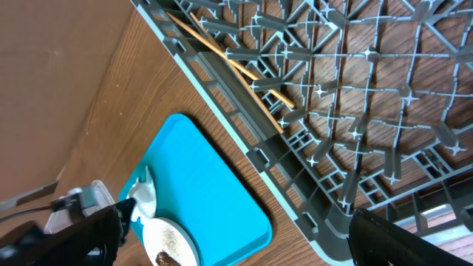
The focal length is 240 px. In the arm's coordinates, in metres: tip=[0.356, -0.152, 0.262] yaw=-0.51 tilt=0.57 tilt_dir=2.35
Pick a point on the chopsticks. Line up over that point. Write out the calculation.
Chopsticks: at (232, 62)
Spot straight below the gripper: (342, 111)
Gap right in the image ≈ -0.152 m
Gap up in the image ≈ 0.062 m
Image right, in the arm's axes = (cos(yaw), sin(yaw)) = (cos(-0.51), sin(-0.51)) = (0.873, -0.488)
Image up, in the arm's axes = (-sin(yaw), cos(yaw)) = (0.488, 0.873)
Move = gap right · image right + gap up · image up = -0.152 · (0.873, -0.488) + 0.062 · (0.488, 0.873) = (-0.102, 0.128) m
Target = tip + move = (0.356, -0.152) + (-0.102, 0.128) = (0.254, -0.024) m
Distance to move = √((-0.102)² + 0.128²) = 0.164 m
Lined up to begin with (within 0.02 m)? 0.164 ≥ 0.02, so no
